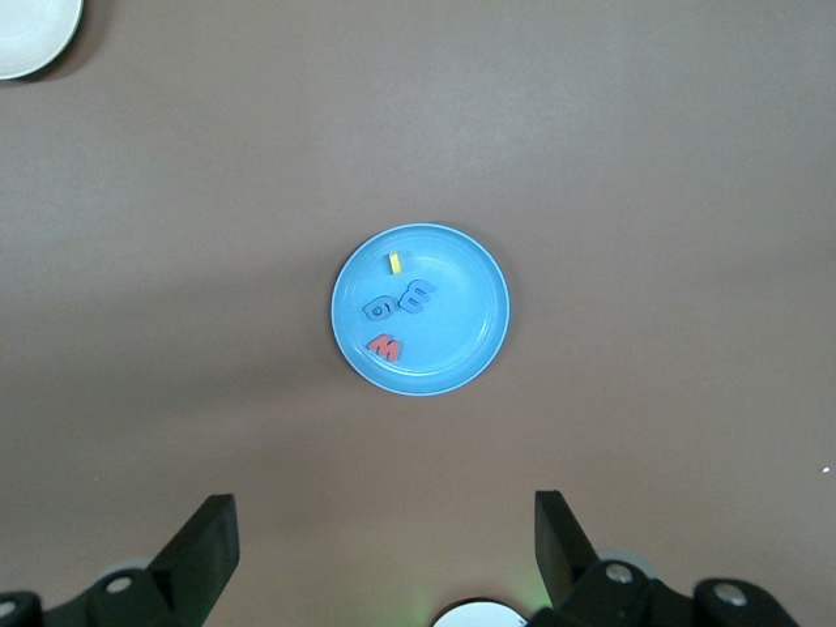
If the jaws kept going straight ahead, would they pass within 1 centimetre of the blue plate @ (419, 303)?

No.

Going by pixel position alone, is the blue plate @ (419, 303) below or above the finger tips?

Above.

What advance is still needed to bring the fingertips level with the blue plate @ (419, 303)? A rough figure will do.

42 centimetres.

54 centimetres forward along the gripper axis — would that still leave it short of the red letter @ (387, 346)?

No.

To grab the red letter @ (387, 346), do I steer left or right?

Left.

